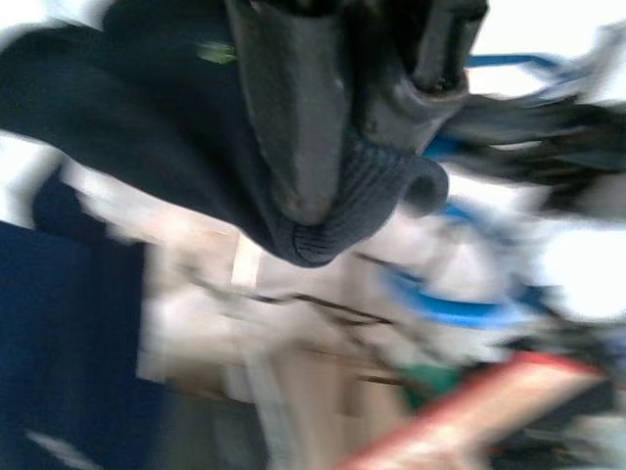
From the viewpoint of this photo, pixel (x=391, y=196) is 7.7 cm away.
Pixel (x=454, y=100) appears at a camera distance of 8.0 cm.
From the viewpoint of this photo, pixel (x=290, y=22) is 6.6 cm away.
